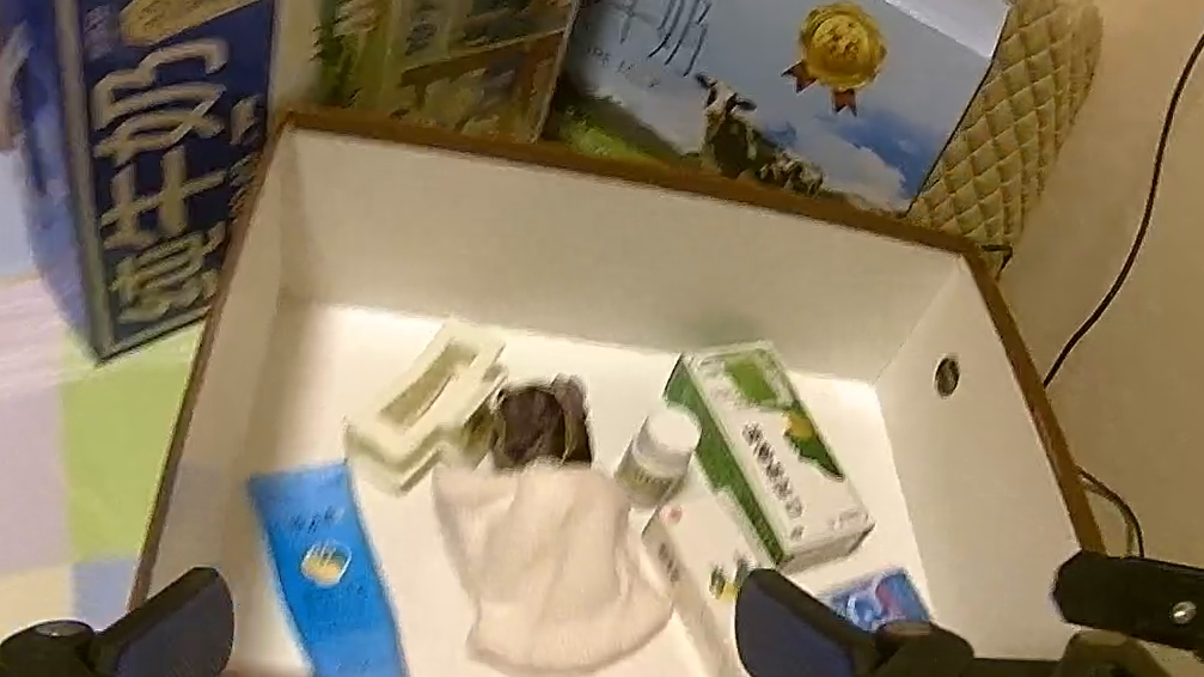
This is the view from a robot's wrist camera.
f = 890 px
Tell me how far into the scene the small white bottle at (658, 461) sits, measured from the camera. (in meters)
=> 0.381 m.
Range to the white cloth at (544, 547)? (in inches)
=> 12.9 in.
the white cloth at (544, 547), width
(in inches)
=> 2.9 in.
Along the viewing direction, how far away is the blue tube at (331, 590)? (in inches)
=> 13.4 in.
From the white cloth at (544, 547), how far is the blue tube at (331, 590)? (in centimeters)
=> 8.6 cm.
